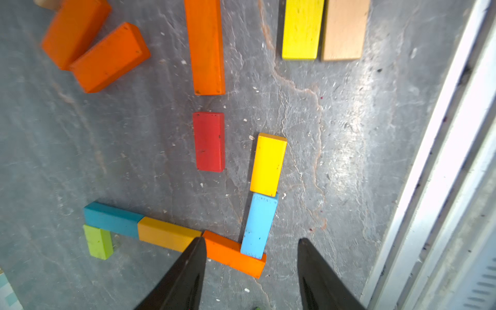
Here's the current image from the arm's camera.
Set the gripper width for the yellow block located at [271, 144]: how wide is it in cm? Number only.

3

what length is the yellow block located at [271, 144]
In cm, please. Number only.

6

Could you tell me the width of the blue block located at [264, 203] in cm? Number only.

3

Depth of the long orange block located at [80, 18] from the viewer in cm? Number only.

17

